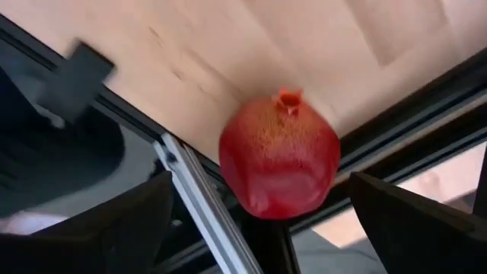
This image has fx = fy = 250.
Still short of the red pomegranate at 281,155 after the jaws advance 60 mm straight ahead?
No
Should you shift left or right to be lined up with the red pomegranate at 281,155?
Right
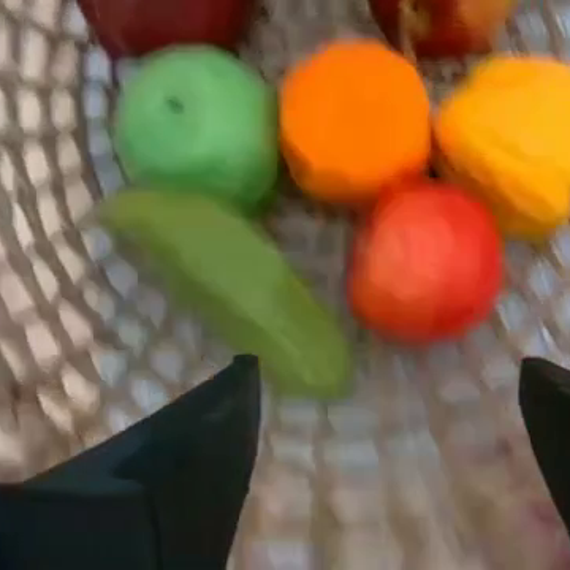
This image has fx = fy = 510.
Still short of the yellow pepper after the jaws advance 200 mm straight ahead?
No
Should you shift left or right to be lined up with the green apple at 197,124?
Left
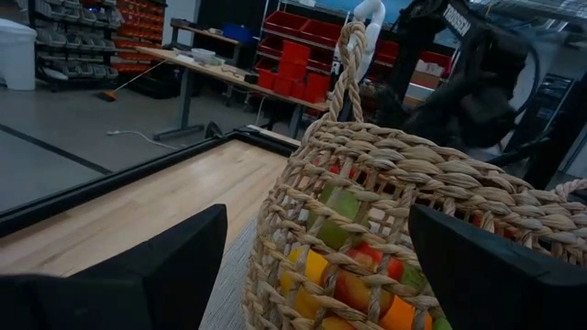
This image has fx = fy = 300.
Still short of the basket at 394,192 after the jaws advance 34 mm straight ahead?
Yes
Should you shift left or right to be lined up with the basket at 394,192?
Right
